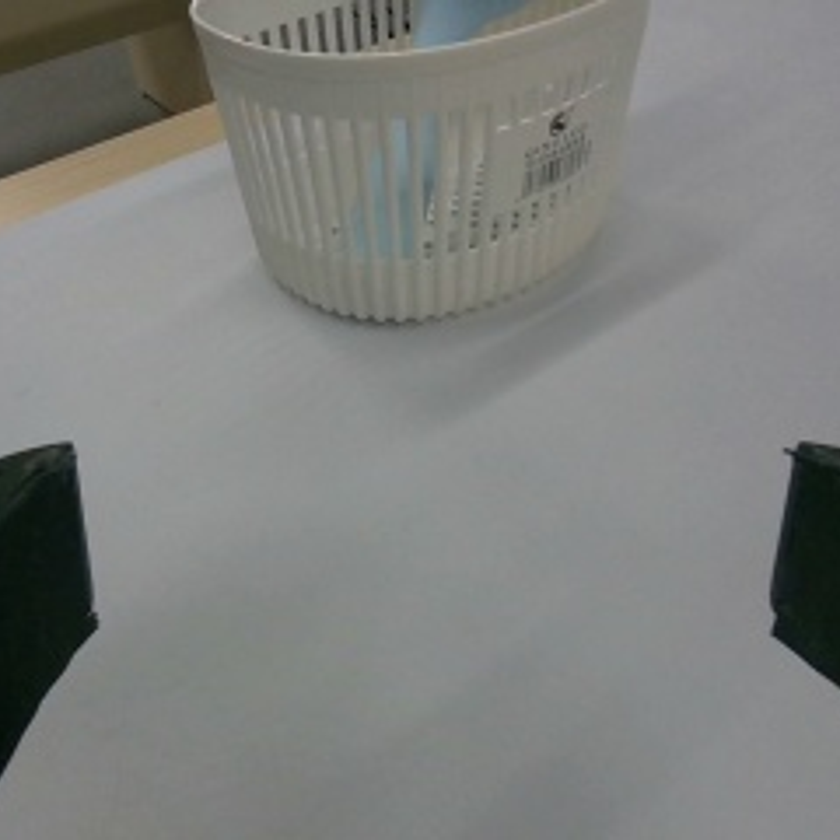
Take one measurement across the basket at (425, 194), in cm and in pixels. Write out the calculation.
Actual span ≈ 13.8 cm
Edge pixels: (232, 161), (617, 161)
Apparent span = 617 - 232 = 385 px
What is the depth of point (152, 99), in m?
2.127
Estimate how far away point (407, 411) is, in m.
0.258
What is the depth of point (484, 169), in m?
0.237
